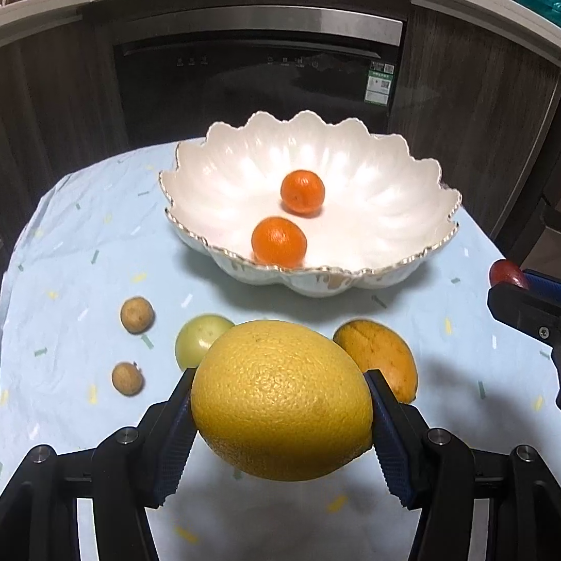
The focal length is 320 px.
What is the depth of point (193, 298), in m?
0.254
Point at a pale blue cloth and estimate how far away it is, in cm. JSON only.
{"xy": [241, 542], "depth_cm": 14.1}
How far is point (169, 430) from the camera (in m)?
0.078
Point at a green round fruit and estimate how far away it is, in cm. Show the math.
Location: (196, 337)
Edge pixels: (176, 361), (218, 315)
Size in pixels = √((218 − 176)² + (361 − 315)²) = 62 px
Physical size ≈ 3.9 cm
Depth = focal length × physical size / size in pixels = 320 × 3.9 / 62 = 20.1 cm
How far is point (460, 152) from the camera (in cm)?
50.5
